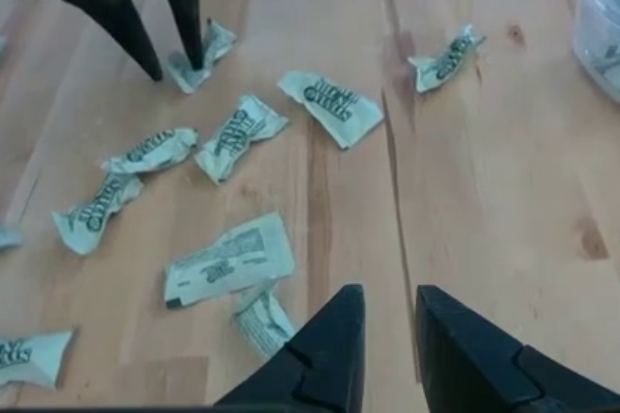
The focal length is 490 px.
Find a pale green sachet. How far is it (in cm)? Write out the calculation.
Location: (255, 124)
Edges: (205, 170), (267, 108)
Size in the image = √((267 - 205)² + (170 - 108)²) = 88 px
Physical size ≈ 5.1 cm
Distance from the camera = focal length · physical size / size in the image = 490 · 5.1 / 88 = 28.4 cm
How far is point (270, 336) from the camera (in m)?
0.199
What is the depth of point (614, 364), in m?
0.181
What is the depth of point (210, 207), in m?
0.253
